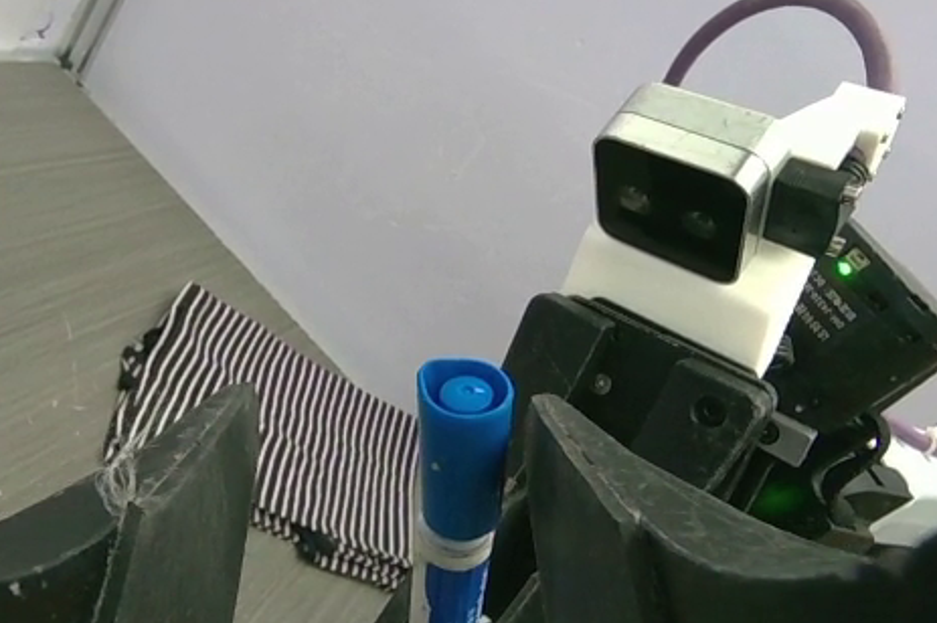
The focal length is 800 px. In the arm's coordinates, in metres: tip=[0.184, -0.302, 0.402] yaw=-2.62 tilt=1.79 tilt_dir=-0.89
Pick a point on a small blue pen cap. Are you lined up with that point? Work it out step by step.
Small blue pen cap: at (464, 395)
Going straight down, the gripper lands: below the picture
Error right in the picture ~ 0.004 m
Error up in the picture ~ -0.011 m (measured in the arm's xy plane; from this camera angle, the point appears above the landing spot)
Picture right, in the arm's axes = (cos(yaw), sin(yaw)) = (cos(-2.62), sin(-2.62)) = (-0.867, -0.498)
Picture up, in the arm's axes = (-sin(yaw), cos(yaw)) = (0.498, -0.867)
Move = error right * picture right + error up * picture up = 0.004 * (-0.867, -0.498) + (-0.011) * (0.498, -0.867) = (-0.009, 0.008) m
Goal = tip + move = (0.184, -0.302) + (-0.009, 0.008) = (0.175, -0.294) m
Distance to move = sqrt((-0.009)**2 + 0.008**2) = 0.012 m
Lined up (within 0.02 m)? 0.012 < 0.02, so yes
